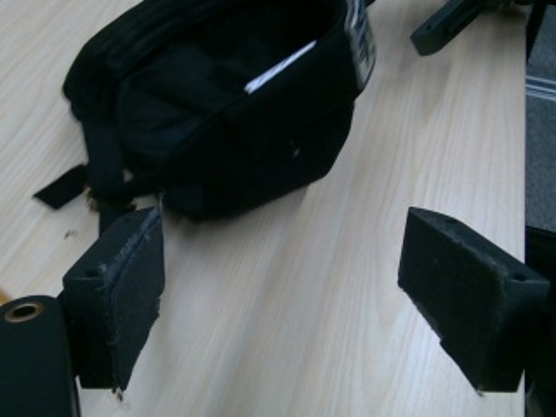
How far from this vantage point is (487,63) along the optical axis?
316 millimetres

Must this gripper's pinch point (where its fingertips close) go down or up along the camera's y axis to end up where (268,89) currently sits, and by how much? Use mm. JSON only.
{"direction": "up", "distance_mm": 59}

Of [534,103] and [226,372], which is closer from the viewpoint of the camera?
[226,372]

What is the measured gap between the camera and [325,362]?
19.7 centimetres

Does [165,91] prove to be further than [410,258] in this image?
Yes

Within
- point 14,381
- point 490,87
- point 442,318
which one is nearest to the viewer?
point 14,381

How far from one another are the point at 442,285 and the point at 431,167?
7.56 inches

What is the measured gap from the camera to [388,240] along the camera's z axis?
0.765 feet

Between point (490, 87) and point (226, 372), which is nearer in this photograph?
point (226, 372)

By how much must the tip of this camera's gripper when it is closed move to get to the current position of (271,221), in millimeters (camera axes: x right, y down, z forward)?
(-5, 1, 124)

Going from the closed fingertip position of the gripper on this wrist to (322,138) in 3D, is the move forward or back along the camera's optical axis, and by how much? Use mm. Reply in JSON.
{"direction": "forward", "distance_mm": 85}

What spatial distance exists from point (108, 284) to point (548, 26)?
5.917 feet

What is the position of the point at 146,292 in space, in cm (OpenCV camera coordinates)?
(-3.0, 1.9, 8.4)

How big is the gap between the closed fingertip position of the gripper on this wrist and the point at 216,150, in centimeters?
7.6

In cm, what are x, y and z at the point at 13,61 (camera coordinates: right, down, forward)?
(-23.0, -12.8, 30.9)

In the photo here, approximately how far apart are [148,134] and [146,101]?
1.28 inches

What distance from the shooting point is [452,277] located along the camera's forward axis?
0.084 m

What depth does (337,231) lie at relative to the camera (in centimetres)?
23.5

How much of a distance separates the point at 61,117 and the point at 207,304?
189 millimetres

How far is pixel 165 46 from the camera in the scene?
0.286 m

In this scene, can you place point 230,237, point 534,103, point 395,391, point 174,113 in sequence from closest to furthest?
point 395,391, point 230,237, point 174,113, point 534,103

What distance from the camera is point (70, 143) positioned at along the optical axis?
26.4 centimetres

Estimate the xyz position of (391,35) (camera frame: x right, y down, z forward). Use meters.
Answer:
(0.097, -0.148, 0.330)

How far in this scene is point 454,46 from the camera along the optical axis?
0.326m

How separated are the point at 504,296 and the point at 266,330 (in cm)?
15.0

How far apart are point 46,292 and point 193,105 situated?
15.6cm

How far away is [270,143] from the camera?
0.180 metres
